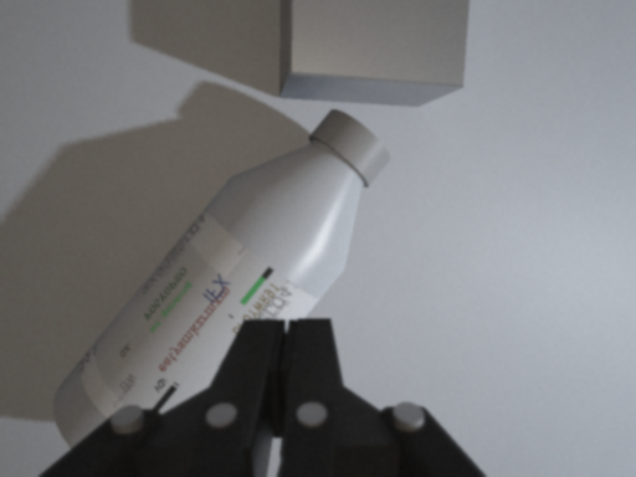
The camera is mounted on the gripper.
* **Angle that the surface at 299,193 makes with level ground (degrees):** 32 deg
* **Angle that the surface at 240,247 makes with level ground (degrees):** 23 deg
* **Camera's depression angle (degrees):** 77 deg
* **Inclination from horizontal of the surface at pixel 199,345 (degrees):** 2 deg
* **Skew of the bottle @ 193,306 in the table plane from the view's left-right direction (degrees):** 50 deg
